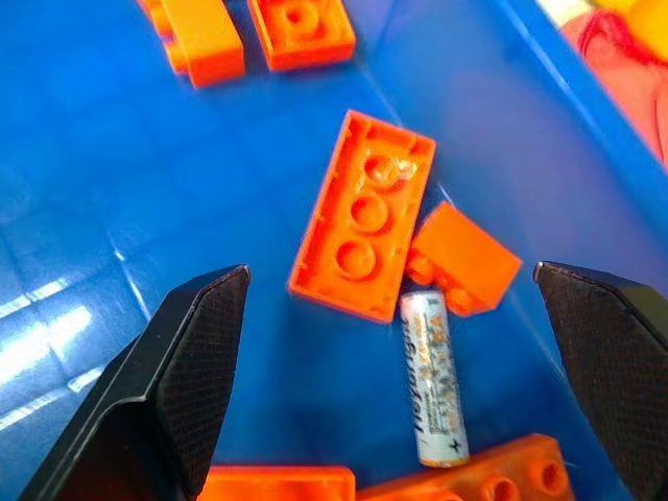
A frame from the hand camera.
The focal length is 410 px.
Which is the more distant of the long orange block seen at [360, 217] and the point at [409, 103]?
point at [409, 103]
